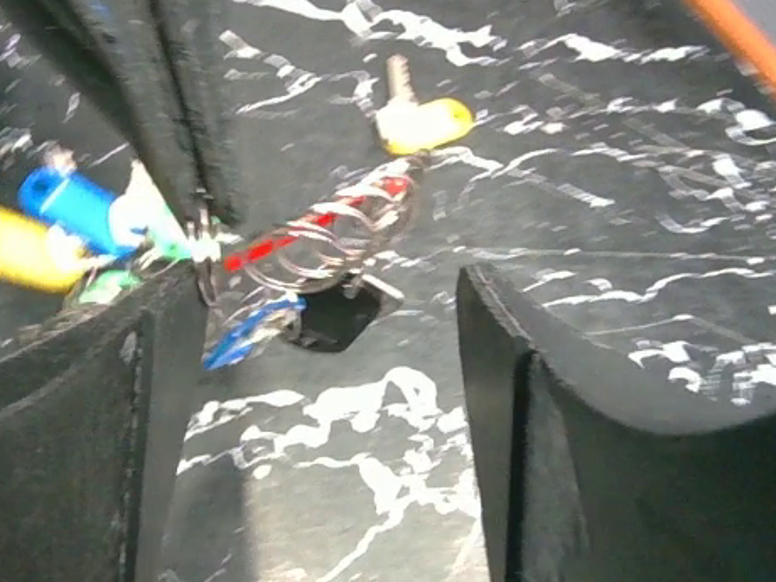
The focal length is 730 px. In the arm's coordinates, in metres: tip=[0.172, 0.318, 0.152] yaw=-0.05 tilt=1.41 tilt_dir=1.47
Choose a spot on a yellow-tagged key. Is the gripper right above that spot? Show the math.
Yellow-tagged key: pixel (417, 127)
Going straight down, the gripper lands at: (227, 425)
Offset right in the image ≈ 0.077 m
Offset up in the image ≈ 0.141 m
Image right, in the arm's axes = (cos(yaw), sin(yaw)) = (cos(-0.05), sin(-0.05)) = (0.999, -0.050)
Image up, in the arm's axes = (-sin(yaw), cos(yaw)) = (0.050, 0.999)
Move = offset right * image right + offset up * image up = 0.077 * (0.999, -0.050) + 0.141 * (0.050, 0.999) = (0.084, 0.137) m
Target = tip + move = (0.172, 0.318) + (0.084, 0.137) = (0.256, 0.455) m
Length of the move = sqrt(0.084^2 + 0.137^2) = 0.161 m
Lined up (within 0.02 m)? 0.161 >= 0.02, so no
